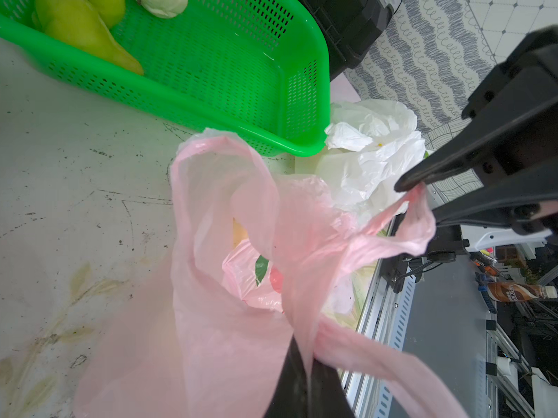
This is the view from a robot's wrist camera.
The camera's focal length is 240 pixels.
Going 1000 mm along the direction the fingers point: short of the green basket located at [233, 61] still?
No.

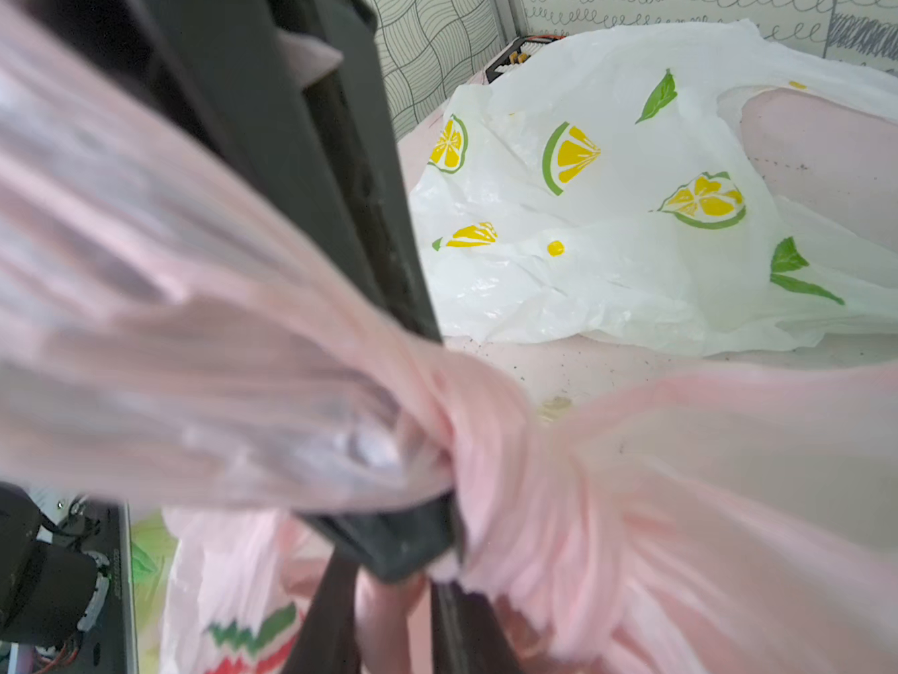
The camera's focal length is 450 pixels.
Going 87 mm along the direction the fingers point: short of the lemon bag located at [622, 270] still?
Yes.

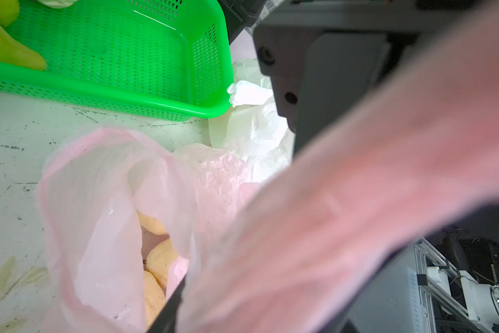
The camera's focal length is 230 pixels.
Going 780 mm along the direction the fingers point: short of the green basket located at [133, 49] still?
No.

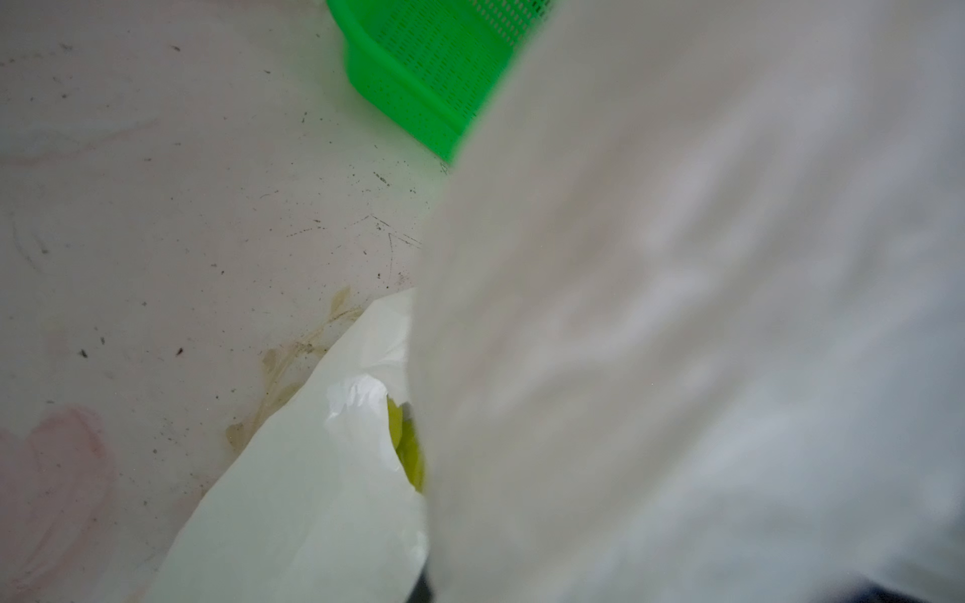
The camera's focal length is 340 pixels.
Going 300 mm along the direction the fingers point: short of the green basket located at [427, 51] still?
Yes.

